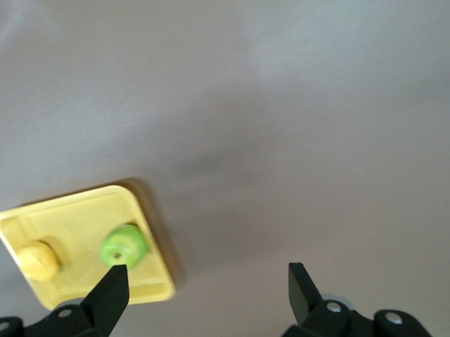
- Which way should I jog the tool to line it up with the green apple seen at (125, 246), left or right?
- Left.
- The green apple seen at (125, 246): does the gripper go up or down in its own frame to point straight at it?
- Down.
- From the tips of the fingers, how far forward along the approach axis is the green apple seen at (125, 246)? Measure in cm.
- ~32 cm.
